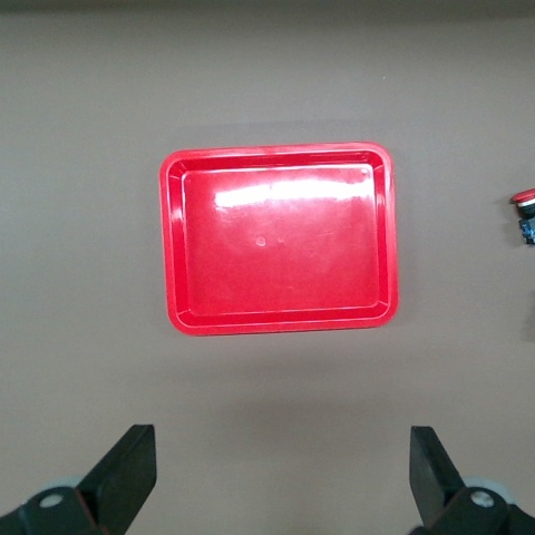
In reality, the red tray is 0.33 meters wide.
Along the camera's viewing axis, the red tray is 0.64 meters out.
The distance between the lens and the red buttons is 0.63 meters.
